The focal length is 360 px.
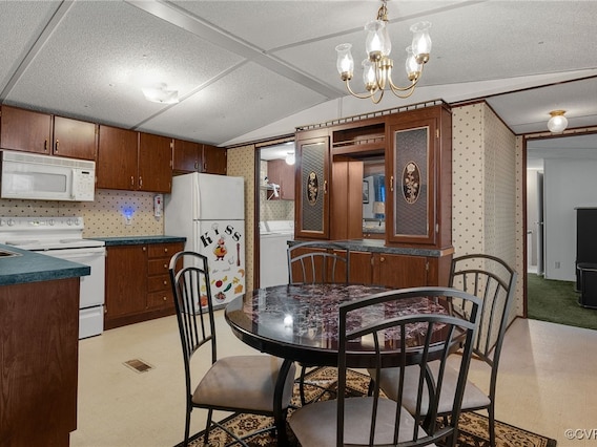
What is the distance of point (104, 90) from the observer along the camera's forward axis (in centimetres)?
322

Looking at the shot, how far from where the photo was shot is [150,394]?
2.47 meters

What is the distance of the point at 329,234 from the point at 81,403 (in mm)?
2556

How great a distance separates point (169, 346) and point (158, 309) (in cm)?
110

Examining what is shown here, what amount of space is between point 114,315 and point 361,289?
3.02 m

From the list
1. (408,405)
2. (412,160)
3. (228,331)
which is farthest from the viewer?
(228,331)

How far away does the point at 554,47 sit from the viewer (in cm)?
236

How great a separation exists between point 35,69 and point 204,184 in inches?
80.8

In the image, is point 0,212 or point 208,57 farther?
point 0,212

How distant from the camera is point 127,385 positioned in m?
2.59

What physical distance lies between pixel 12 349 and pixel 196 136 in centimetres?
367

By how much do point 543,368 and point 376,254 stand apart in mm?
1607

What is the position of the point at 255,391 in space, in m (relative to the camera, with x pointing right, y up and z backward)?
(-0.18, -0.73, -1.55)

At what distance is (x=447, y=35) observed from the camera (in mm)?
2312

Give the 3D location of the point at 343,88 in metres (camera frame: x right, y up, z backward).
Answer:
(0.45, 1.36, -3.61)

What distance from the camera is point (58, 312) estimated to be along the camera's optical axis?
5.27ft

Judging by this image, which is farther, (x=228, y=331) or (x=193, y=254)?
(x=228, y=331)

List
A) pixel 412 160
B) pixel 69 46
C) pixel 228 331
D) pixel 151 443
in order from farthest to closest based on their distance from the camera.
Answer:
pixel 228 331
pixel 412 160
pixel 69 46
pixel 151 443

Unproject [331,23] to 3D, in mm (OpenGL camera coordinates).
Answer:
(209, 1271, -2280)

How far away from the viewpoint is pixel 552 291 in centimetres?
590

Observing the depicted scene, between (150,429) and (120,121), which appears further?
(120,121)

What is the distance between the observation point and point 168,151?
4578mm

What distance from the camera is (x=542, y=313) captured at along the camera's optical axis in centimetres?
464
